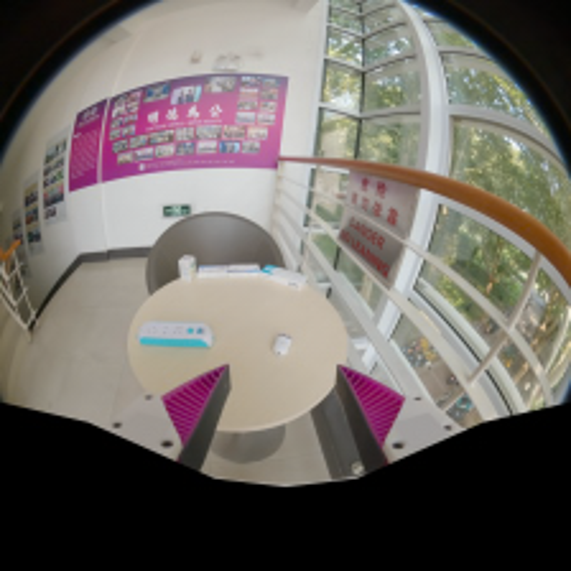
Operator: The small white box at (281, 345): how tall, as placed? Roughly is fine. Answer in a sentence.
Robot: It's 3 cm tall.
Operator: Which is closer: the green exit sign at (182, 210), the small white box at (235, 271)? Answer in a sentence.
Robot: The small white box is closer.
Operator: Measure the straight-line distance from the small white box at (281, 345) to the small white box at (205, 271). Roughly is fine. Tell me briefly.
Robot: About 41 cm apart.
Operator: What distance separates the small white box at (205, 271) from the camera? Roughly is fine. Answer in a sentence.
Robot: It's about 74 cm away.
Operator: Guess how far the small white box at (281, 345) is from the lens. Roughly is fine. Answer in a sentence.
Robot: I'd estimate 50 cm.
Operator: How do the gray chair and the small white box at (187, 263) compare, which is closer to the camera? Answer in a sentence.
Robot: The nearer one is the small white box.
